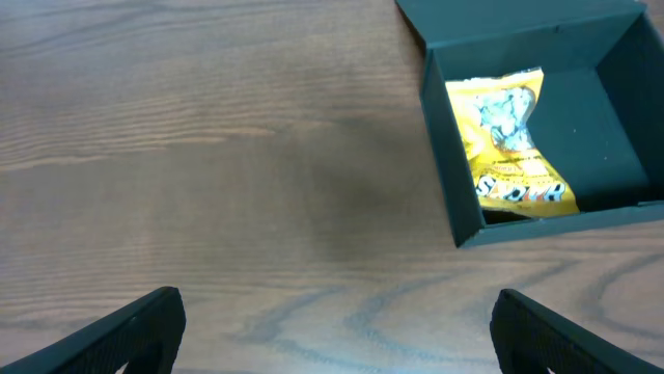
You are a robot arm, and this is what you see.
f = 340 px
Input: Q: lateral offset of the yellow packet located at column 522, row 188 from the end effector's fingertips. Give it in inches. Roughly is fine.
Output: 7 right
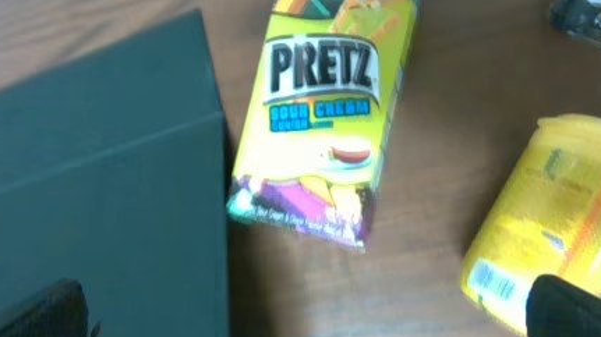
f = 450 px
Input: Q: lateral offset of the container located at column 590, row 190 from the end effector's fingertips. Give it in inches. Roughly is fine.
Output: 4 right
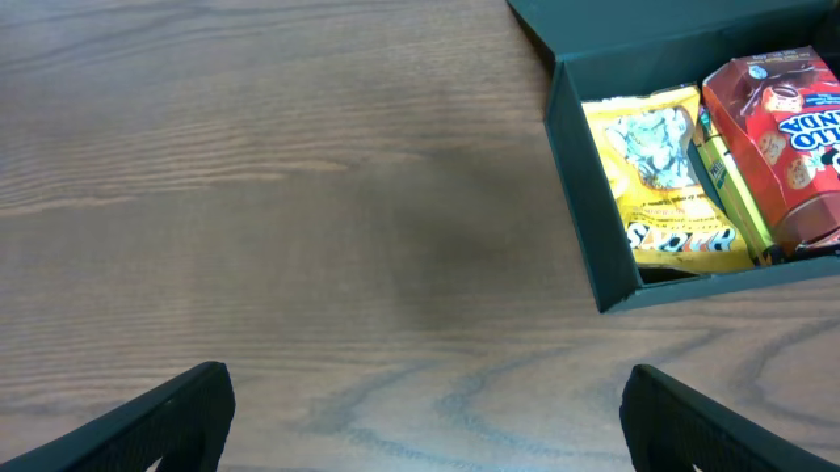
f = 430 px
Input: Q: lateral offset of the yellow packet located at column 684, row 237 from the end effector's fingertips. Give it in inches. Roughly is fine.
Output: 7 right
